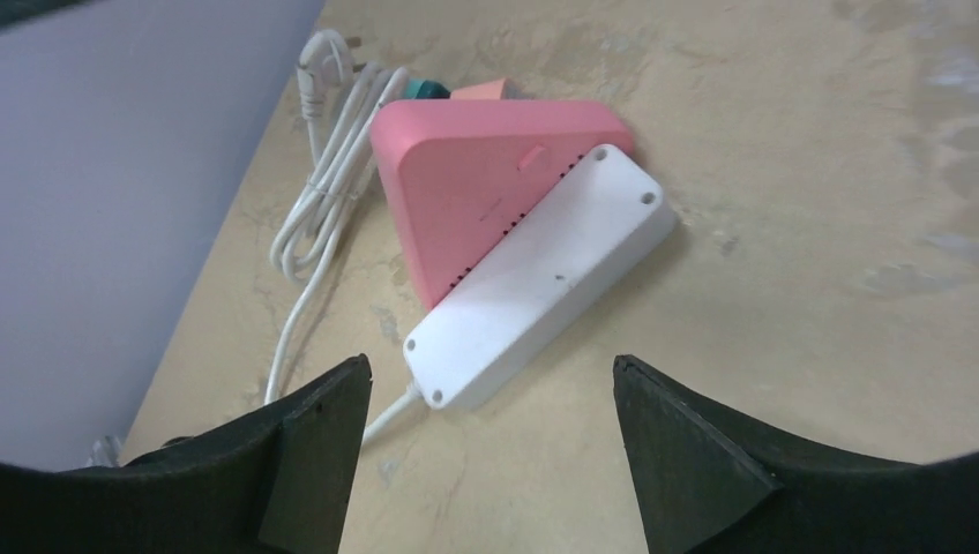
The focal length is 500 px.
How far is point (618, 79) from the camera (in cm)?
29.2
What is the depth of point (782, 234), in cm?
22.1
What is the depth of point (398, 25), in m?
0.432
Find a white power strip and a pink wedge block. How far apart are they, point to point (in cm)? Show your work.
White power strip: at (542, 290), depth ≈ 24.6 cm
Pink wedge block: at (485, 174), depth ≈ 22.6 cm
Gap in the image plane ≈ 5.9 cm
Depth gap = 24.6 - 22.6 = 2.0 cm
Total distance = sqrt(gap in the image plane^2 + depth gap^2) = sqrt(5.9^2 + 2.0^2) = 6.2 cm
